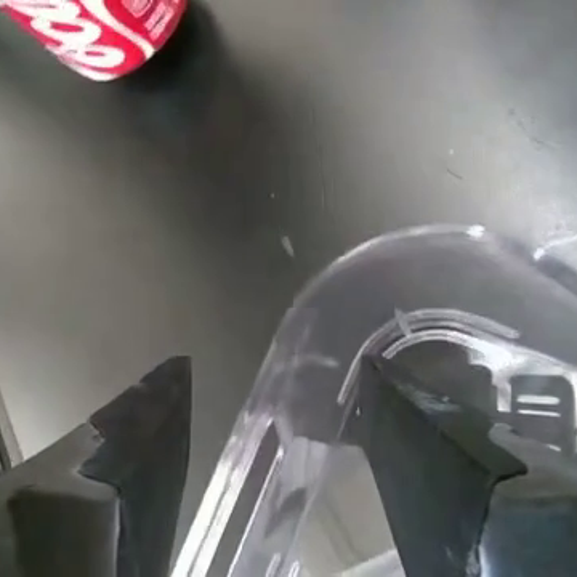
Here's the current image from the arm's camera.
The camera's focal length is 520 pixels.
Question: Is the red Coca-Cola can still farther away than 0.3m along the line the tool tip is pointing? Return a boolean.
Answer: false

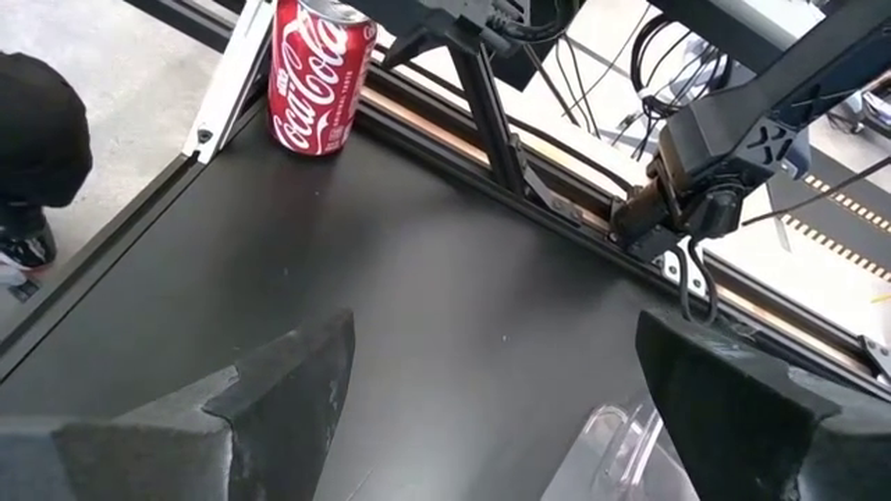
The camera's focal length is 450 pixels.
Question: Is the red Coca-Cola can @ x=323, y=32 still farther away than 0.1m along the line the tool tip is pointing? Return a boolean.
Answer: true

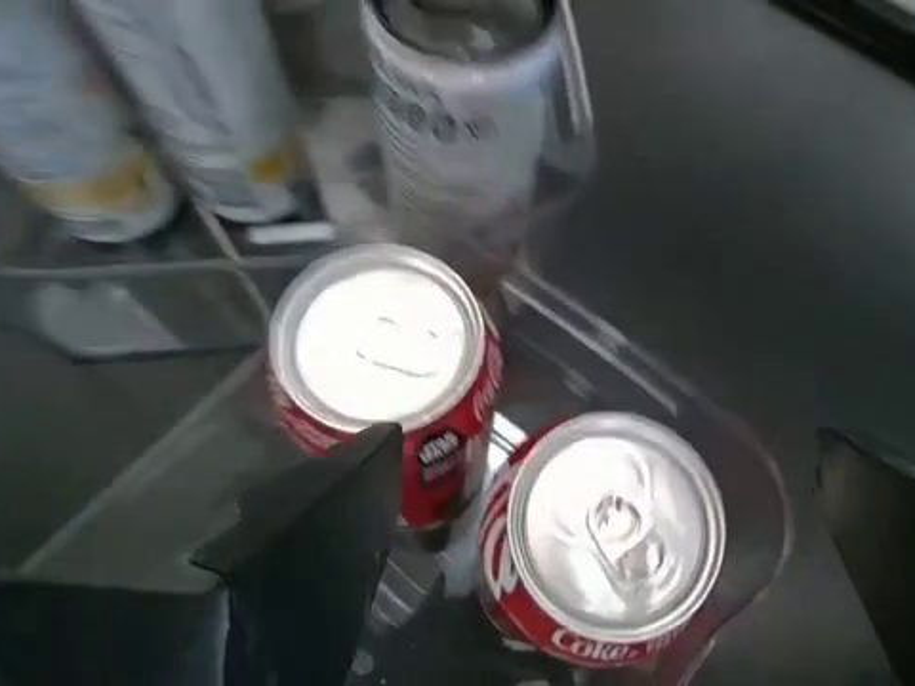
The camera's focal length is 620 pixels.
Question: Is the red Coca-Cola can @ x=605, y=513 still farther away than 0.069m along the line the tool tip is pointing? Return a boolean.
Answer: false

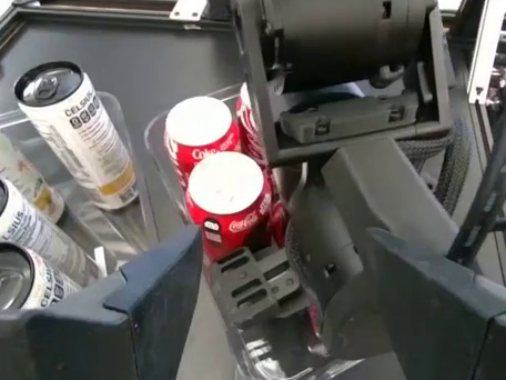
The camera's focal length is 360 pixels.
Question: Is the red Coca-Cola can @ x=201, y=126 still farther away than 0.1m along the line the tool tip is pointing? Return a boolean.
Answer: true

